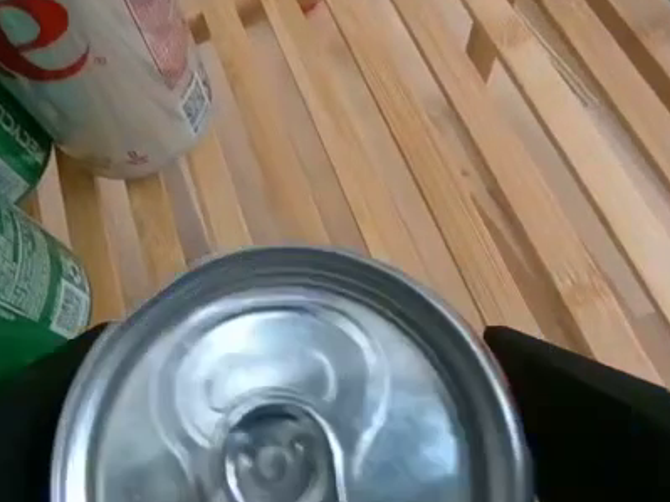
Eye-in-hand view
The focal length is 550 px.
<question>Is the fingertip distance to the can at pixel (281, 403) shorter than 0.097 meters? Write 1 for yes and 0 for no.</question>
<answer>1</answer>
